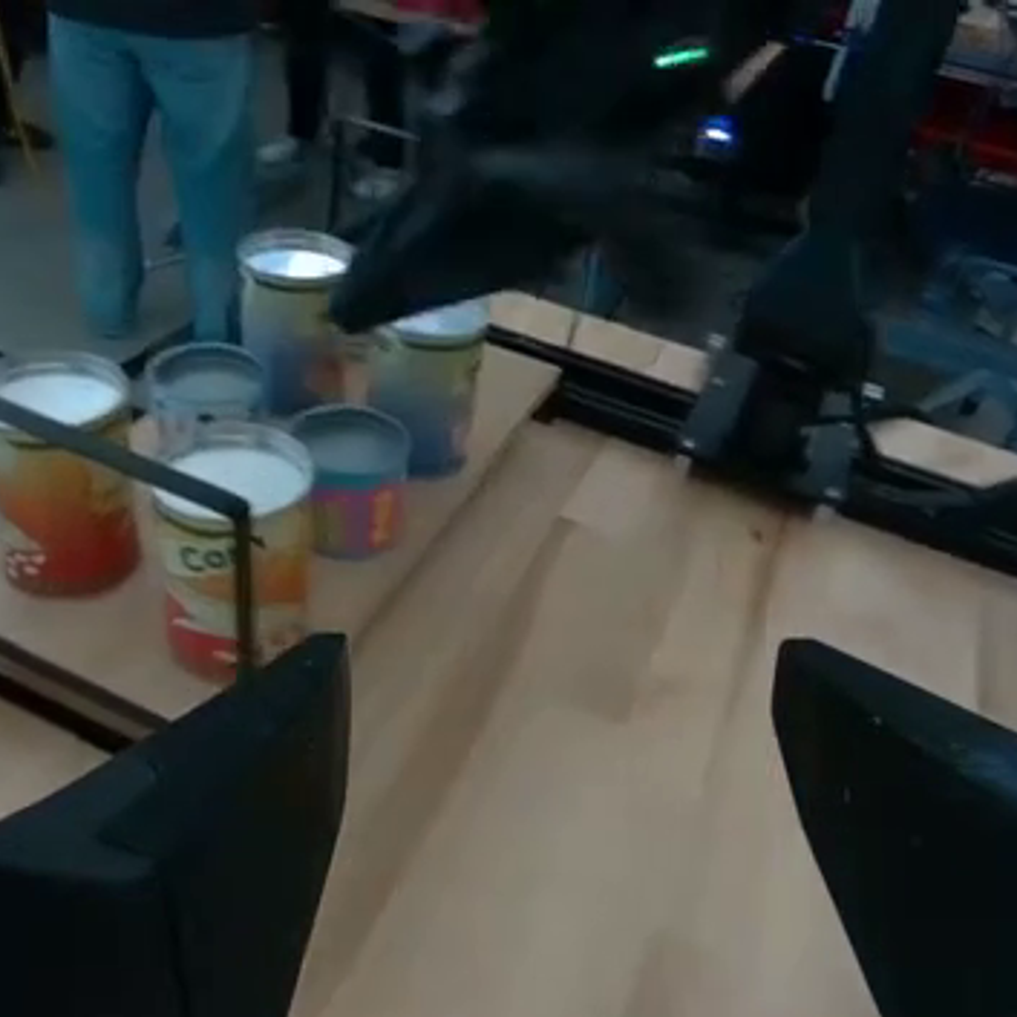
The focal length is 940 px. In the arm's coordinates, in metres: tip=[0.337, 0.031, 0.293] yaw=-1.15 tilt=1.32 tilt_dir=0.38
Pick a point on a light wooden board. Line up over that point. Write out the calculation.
Light wooden board: at (96, 635)
Where the gripper would land: below the image
Gap right in the image ~ -0.161 m
Gap up in the image ~ 0.253 m
Image right, in the arm's axes = (cos(yaw), sin(yaw)) = (cos(-1.15), sin(-1.15)) = (0.408, -0.913)
Image up, in the arm's axes = (-sin(yaw), cos(yaw)) = (0.913, 0.408)
Move = gap right * image right + gap up * image up = -0.161 * (0.408, -0.913) + 0.253 * (0.913, 0.408) = (0.165, 0.250) m
Goal = tip + move = (0.337, 0.031) + (0.165, 0.250) = (0.502, 0.281) m
Length of the move = sqrt(0.165**2 + 0.250**2) = 0.300 m
Lined up to begin with (within 0.02 m)? 0.300 >= 0.02, so no
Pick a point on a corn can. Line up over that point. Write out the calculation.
Corn can: at (422, 373)
Where the gripper would land: below the image
Gap right in the image ~ -0.026 m
Gap up in the image ~ 0.396 m
Image right, in the arm's axes = (cos(yaw), sin(yaw)) = (cos(-1.15), sin(-1.15)) = (0.408, -0.913)
Image up, in the arm's axes = (-sin(yaw), cos(yaw)) = (0.913, 0.408)
Move = gap right * image right + gap up * image up = -0.026 * (0.408, -0.913) + 0.396 * (0.913, 0.408) = (0.351, 0.185) m
Goal = tip + move = (0.337, 0.031) + (0.351, 0.185) = (0.688, 0.216) m
Length of the move = sqrt(0.351**2 + 0.185**2) = 0.397 m
Lined up to begin with (within 0.02 m)? 0.397 >= 0.02, so no
